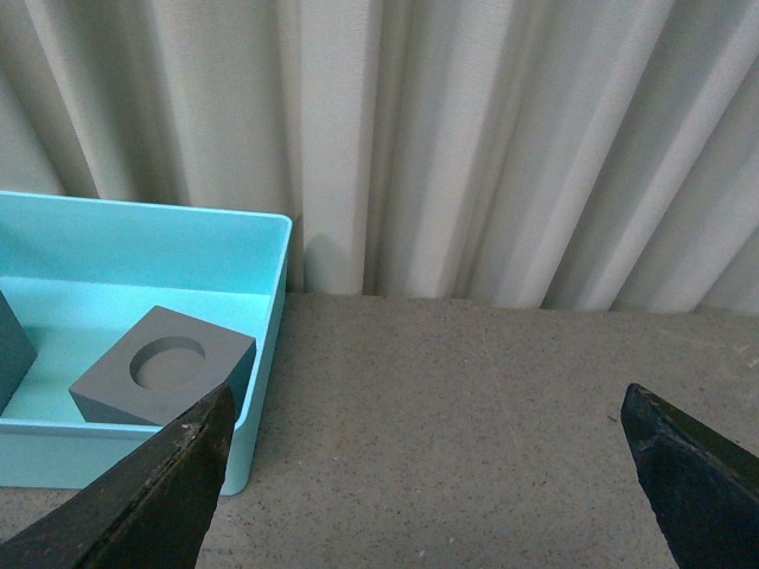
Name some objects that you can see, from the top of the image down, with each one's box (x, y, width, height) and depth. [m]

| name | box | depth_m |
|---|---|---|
| light blue bin | [0, 192, 292, 304] | 0.492 |
| gray block with hole | [0, 293, 37, 121] | 0.393 |
| gray block with hole | [69, 306, 187, 120] | 0.352 |

